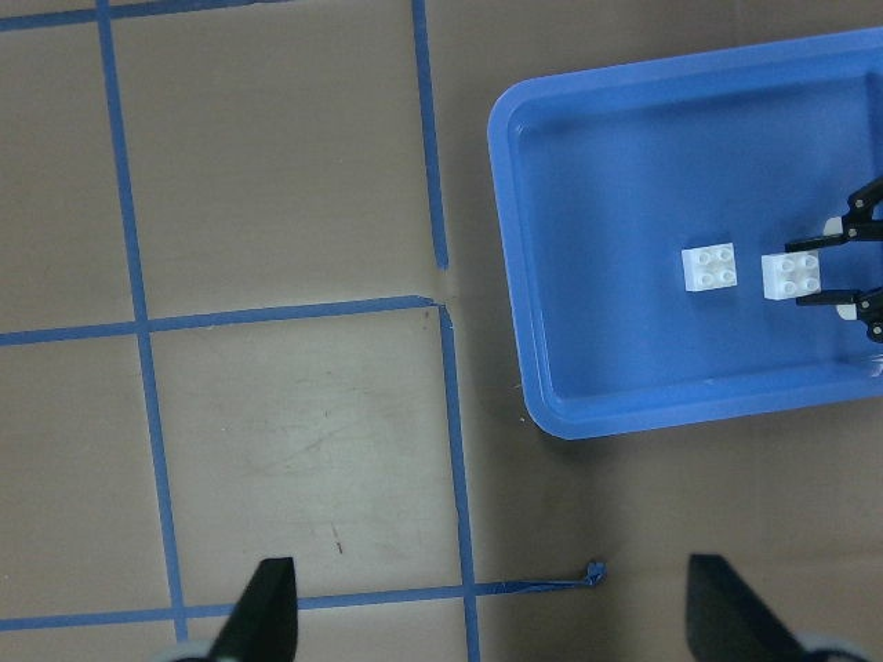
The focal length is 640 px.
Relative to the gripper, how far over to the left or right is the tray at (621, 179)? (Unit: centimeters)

right by 12.4 centimeters

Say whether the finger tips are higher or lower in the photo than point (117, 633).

higher

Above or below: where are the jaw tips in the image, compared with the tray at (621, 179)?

below

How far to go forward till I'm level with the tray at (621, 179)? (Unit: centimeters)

approx. 35.1 centimeters

